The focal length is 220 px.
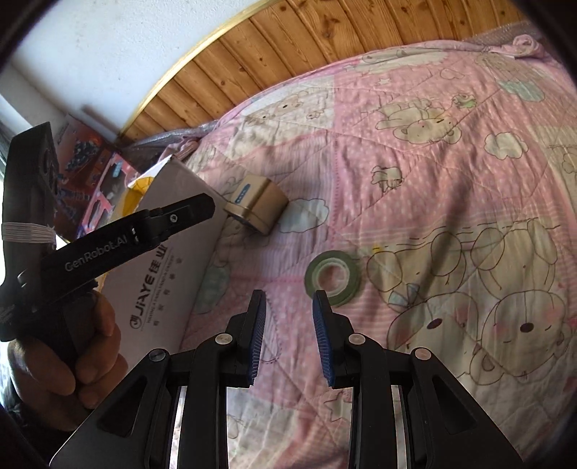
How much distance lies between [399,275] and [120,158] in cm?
84.9

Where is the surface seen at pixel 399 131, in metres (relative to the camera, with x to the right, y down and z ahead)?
(0.136, -0.129, 0.219)

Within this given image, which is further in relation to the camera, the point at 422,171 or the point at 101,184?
the point at 101,184

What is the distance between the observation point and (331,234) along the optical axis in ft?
0.686

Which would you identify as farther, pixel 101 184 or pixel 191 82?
pixel 101 184

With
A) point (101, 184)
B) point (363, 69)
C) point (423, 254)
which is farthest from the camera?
point (101, 184)

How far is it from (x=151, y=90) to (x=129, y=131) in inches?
9.57

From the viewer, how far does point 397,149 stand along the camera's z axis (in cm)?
21.1

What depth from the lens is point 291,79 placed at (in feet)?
1.384

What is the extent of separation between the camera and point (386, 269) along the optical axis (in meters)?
0.165

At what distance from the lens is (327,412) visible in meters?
0.132

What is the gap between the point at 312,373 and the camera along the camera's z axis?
0.511 feet

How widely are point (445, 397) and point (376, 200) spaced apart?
0.182m

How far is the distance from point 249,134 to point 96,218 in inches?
25.71

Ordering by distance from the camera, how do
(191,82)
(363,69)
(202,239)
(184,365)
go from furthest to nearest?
(191,82) > (363,69) > (202,239) > (184,365)

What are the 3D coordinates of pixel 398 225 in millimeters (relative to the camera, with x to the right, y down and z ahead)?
(98, -12, 175)

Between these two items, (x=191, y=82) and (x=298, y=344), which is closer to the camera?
(x=298, y=344)

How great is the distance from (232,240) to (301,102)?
0.303 m

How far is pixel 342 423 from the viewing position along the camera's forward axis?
12.1 centimetres

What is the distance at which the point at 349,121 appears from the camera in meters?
0.275

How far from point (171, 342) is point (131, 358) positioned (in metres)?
0.061

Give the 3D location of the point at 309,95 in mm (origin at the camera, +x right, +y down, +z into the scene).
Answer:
(48, -289, 378)

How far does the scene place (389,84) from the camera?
0.272 meters
